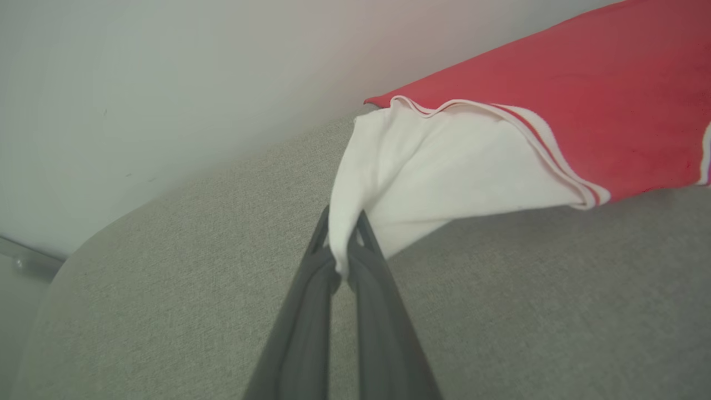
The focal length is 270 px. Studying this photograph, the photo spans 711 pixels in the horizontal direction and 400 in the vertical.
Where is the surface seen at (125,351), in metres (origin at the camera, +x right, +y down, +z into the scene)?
(-0.172, 0.121, 0.196)

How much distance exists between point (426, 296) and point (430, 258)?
2.6 cm

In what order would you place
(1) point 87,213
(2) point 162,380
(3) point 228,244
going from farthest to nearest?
1. (1) point 87,213
2. (3) point 228,244
3. (2) point 162,380

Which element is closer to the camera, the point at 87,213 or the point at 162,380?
the point at 162,380

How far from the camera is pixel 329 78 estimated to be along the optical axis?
1.432 ft

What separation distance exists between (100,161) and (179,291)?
37.7cm

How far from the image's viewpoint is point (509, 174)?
0.14 m

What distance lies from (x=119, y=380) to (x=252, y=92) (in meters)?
0.38

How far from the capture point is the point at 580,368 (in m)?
0.13

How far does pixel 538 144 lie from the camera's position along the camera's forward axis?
0.479 feet

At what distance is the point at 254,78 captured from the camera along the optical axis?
1.337 feet

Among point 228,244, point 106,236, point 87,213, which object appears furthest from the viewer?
point 87,213

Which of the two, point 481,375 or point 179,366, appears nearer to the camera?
point 481,375

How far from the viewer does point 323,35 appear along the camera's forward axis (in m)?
0.39

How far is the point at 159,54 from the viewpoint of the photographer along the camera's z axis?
1.155ft

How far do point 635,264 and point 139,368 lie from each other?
334 millimetres

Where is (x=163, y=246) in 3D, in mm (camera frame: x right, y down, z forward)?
(-183, 53, 256)

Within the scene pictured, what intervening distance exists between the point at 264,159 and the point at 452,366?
26.6 cm

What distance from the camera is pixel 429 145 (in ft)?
0.49

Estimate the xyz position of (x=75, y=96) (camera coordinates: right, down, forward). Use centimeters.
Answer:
(-38.8, -13.2, 35.8)

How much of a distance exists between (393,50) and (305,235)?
351 millimetres

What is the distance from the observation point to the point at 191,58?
0.37m

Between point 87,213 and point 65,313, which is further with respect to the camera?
point 87,213
